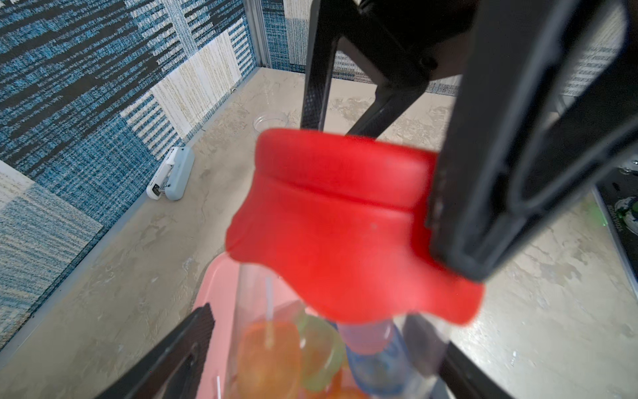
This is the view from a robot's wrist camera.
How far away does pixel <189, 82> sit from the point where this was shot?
472 millimeters

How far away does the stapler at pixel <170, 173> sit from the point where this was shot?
389 millimeters

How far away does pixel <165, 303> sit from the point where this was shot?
294 millimeters

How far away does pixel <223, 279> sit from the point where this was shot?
302 millimeters

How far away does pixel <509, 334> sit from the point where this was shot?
254 millimeters

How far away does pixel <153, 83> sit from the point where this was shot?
403 millimeters

